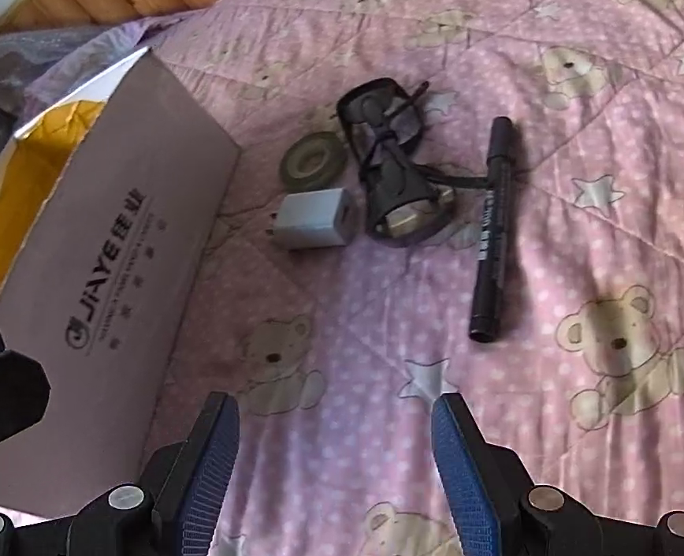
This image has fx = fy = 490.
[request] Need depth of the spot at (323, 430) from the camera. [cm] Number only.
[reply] 22.7
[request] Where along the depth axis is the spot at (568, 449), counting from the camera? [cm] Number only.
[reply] 17.1
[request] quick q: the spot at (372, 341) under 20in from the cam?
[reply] yes
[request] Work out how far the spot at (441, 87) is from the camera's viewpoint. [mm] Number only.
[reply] 313
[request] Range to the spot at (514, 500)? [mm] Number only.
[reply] 78
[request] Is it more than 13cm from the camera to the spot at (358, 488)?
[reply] yes
